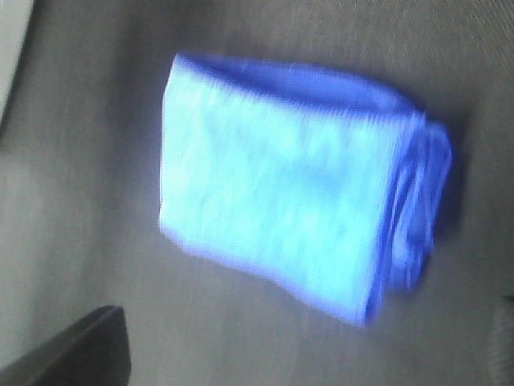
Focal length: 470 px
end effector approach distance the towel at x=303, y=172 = 141 mm
